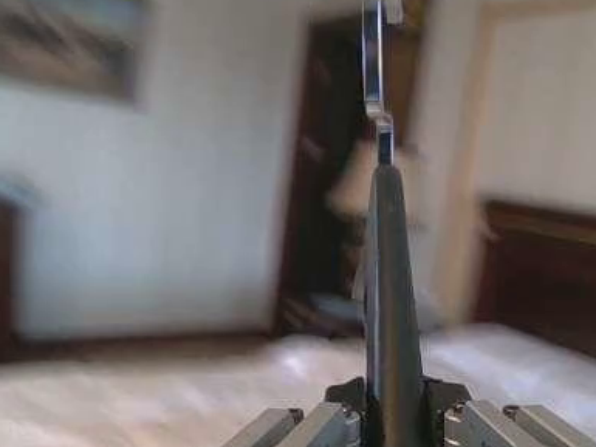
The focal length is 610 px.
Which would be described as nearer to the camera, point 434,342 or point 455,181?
point 434,342

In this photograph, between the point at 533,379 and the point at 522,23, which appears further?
the point at 522,23

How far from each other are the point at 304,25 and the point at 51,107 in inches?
62.79

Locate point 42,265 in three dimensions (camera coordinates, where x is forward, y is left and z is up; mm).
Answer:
(3408, 1362, -229)

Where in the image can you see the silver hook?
(383, 17)

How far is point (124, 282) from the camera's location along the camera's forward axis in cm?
365.6

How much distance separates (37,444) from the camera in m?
1.23

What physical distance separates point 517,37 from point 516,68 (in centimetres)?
13.0

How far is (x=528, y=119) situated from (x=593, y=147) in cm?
33.2

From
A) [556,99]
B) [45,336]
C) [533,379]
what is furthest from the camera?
[45,336]

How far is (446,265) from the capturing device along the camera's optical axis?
9.066 feet

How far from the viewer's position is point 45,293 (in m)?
3.44

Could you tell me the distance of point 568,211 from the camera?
86.62 inches

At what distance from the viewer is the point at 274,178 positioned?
407.9cm

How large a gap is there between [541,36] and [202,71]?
2.02 meters

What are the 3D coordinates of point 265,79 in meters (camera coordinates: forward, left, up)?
(3.930, 0.195, 0.902)

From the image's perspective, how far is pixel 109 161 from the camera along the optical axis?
351.3cm

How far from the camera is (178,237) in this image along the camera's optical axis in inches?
149.27
